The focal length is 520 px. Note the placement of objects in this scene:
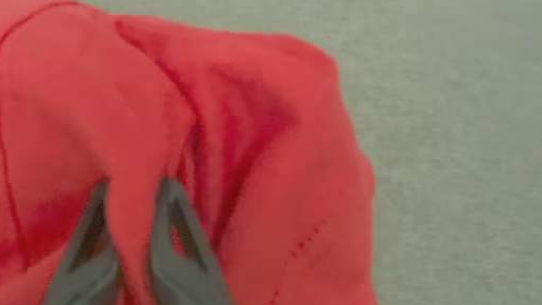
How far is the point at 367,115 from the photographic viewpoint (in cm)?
24.7

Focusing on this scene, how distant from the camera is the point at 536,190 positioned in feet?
0.811

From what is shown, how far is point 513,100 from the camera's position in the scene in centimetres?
28.0

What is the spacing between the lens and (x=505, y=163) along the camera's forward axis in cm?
25.2

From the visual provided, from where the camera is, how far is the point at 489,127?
0.865ft

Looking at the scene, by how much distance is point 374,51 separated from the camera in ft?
0.849

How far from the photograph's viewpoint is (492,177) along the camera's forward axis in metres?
0.245

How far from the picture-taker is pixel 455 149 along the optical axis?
24.9 centimetres
